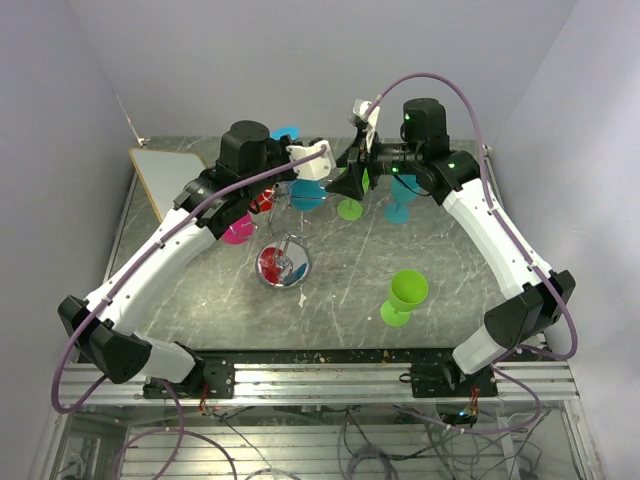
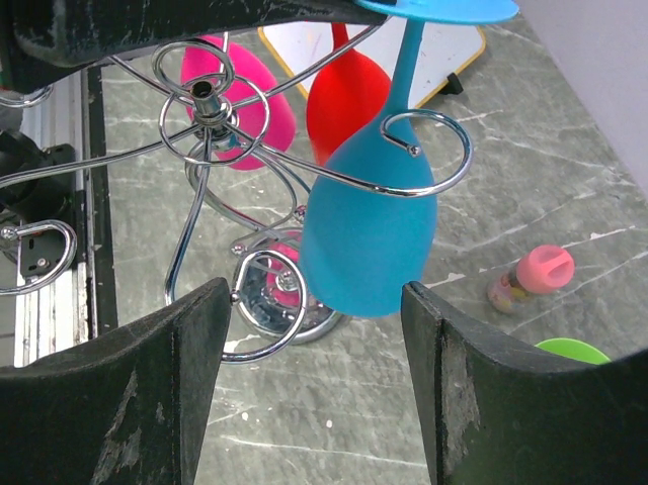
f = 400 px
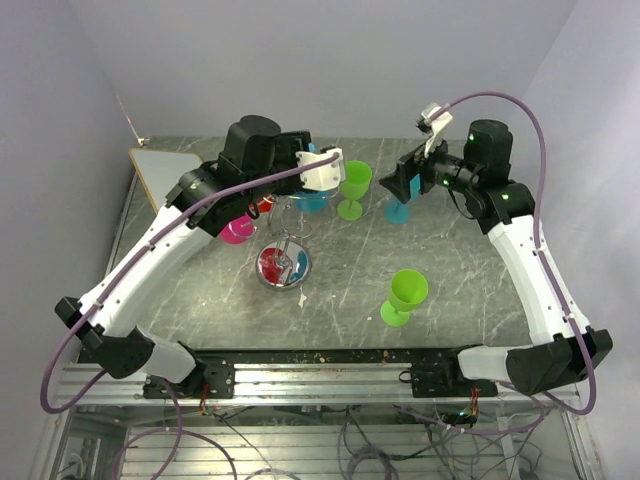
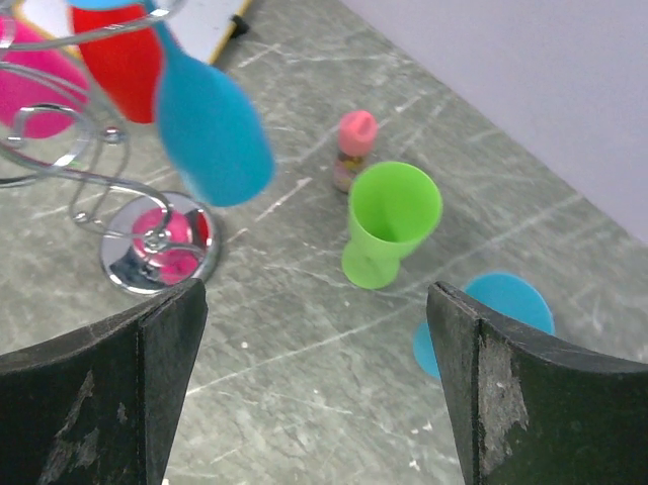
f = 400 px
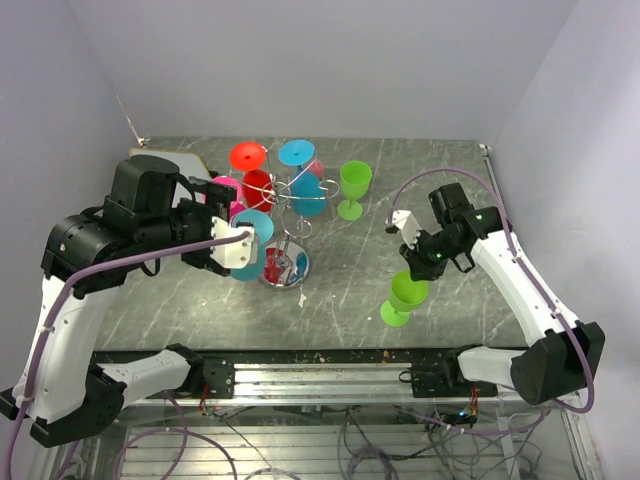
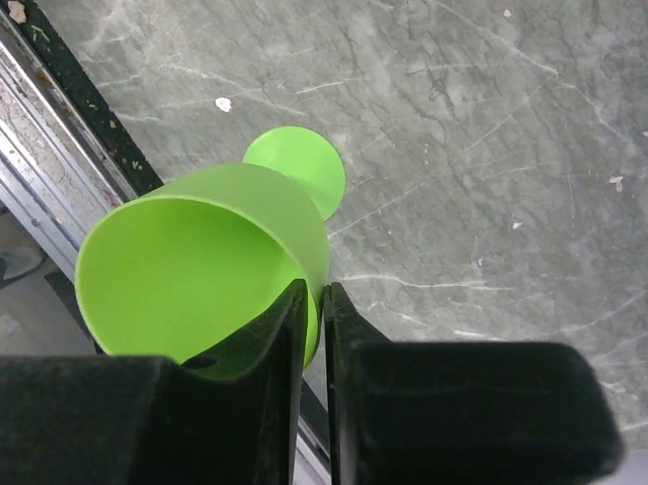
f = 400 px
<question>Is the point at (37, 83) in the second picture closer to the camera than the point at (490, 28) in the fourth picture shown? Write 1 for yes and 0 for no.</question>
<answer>1</answer>
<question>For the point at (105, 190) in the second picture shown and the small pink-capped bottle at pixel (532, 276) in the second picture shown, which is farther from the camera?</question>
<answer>the point at (105, 190) in the second picture shown</answer>
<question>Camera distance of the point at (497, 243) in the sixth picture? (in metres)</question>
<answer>0.285 m</answer>
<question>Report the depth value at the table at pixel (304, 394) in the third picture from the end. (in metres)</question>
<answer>0.448 m</answer>
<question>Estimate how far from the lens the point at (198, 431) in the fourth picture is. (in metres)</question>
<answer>0.429 m</answer>
